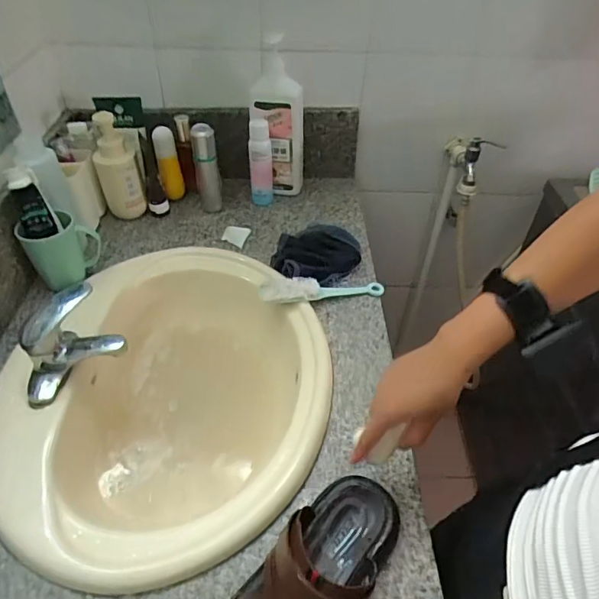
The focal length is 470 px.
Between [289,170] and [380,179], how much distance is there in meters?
0.259

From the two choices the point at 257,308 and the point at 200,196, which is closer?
the point at 257,308

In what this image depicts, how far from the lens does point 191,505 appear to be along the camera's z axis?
2.049ft

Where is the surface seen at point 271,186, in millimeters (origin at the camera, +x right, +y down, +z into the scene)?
(-57, -232, 967)

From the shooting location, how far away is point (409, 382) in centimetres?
46.8

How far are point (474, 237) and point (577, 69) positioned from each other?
1.280 ft

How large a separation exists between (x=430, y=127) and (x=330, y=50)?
0.283 m

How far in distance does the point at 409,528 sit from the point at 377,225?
77.3 centimetres

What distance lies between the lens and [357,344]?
70.9cm

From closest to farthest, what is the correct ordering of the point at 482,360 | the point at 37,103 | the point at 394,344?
the point at 482,360, the point at 37,103, the point at 394,344

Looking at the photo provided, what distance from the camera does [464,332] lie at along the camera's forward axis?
0.453 metres

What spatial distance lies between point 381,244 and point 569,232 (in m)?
0.793

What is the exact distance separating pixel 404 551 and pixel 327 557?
0.091 meters

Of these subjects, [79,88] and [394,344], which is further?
[394,344]

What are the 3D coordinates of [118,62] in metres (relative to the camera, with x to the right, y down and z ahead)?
(-0.342, -0.447, 0.890)

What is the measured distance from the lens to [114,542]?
505 mm

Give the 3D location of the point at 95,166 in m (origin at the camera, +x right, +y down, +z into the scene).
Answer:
(-0.360, -0.235, 0.831)

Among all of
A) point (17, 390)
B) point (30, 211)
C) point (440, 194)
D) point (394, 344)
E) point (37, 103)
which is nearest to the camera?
point (17, 390)

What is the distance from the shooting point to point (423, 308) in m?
1.326

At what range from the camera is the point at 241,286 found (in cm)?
80.1

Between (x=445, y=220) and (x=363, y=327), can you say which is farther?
(x=445, y=220)

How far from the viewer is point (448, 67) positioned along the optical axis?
38.13 inches

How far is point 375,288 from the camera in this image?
789 mm
